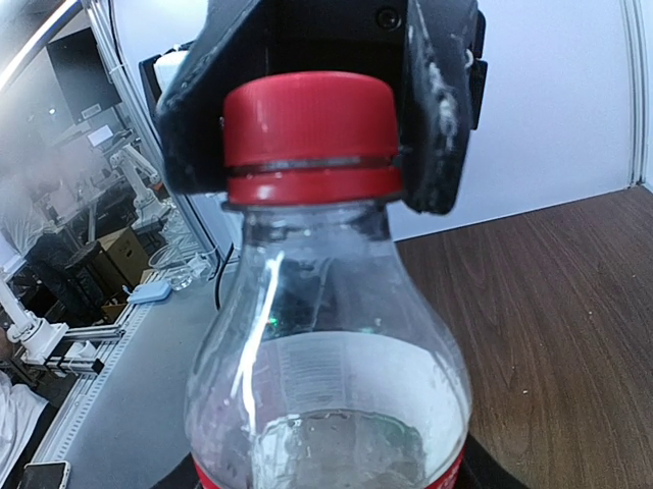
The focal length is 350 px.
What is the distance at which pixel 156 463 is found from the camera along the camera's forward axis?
15.34 inches

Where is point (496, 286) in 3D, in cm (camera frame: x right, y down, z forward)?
(24.9, 6.7, 47.9)

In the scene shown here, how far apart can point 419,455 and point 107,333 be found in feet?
2.908

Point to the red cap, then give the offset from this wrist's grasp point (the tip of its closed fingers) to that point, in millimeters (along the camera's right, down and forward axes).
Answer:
(309, 138), offset (-5, -70, -43)

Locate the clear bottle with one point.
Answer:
(327, 387)

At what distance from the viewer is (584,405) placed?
0.279 m

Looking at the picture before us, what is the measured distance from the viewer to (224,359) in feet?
0.198

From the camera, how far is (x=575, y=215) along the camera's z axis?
53.3cm

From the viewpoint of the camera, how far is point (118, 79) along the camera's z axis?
560 millimetres

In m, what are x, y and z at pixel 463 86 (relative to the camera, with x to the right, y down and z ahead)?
(0.019, -0.023, 0.044)

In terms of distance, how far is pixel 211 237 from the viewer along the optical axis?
2.567 feet

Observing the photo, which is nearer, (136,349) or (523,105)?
(523,105)

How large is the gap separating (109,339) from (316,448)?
87.7cm

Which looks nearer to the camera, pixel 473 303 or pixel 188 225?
pixel 473 303

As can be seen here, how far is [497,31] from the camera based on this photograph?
1.538 ft

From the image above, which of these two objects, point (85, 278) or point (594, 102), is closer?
point (594, 102)

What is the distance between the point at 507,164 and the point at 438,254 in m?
0.228

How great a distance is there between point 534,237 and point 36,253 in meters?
3.298

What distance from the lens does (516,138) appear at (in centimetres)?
56.7
